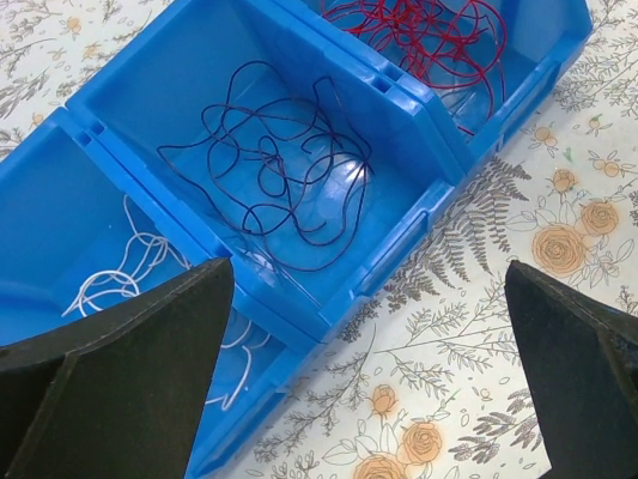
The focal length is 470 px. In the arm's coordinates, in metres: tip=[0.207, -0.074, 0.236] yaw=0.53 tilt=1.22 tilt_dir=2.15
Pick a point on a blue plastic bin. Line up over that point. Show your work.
Blue plastic bin: at (65, 228)
Where the gripper would land: (407, 335)
Error right in the image ≈ -0.274 m
Error up in the image ≈ 0.080 m
Image right, in the arm's axes = (cos(yaw), sin(yaw)) = (cos(0.53), sin(0.53)) = (0.863, 0.506)
Image up, in the arm's axes = (-sin(yaw), cos(yaw)) = (-0.506, 0.863)
Move = error right * image right + error up * image up = -0.274 * (0.863, 0.506) + 0.080 * (-0.506, 0.863) = (-0.277, -0.070) m
Target = tip + move = (0.207, -0.074) + (-0.277, -0.070) = (-0.070, -0.144) m
Length of the move = sqrt((-0.277)^2 + (-0.070)^2) = 0.286 m
Lined up before the move (within 0.02 m)? 0.286 >= 0.02, so no
